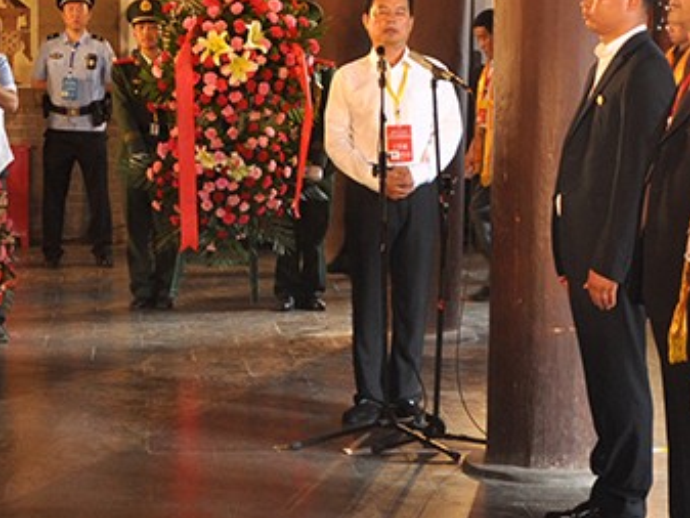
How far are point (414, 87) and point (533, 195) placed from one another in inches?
40.2

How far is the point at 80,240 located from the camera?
14.0 metres

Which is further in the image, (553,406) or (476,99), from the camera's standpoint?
(476,99)

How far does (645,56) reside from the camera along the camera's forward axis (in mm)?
5685

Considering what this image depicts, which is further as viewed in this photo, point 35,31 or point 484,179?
point 35,31

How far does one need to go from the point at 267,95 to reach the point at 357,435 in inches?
136

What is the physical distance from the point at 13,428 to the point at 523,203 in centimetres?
214

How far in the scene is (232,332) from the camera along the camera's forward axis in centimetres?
1006

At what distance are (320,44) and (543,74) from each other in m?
4.83

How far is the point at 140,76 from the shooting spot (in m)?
10.9

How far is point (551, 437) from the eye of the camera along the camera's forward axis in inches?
268

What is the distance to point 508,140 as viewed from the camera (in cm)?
680

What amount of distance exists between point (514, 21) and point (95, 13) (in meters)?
8.75

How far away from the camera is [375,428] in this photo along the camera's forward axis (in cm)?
740

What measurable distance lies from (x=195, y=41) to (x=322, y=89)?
2.39ft

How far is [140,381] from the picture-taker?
28.3 feet

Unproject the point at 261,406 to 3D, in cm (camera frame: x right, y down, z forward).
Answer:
(-33, 59, 809)

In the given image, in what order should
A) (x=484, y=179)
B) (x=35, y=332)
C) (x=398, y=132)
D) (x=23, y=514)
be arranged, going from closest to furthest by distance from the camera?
1. (x=23, y=514)
2. (x=398, y=132)
3. (x=35, y=332)
4. (x=484, y=179)

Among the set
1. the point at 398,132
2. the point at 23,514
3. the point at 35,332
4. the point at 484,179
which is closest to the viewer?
the point at 23,514

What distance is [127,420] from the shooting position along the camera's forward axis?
7722 mm

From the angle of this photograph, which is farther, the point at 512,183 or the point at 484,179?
the point at 484,179

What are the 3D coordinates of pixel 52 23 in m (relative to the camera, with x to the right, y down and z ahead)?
(-2.18, -1.75, 15.06)

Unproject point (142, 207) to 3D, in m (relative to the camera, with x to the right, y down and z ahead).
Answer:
(-1.10, -0.28, 11.00)
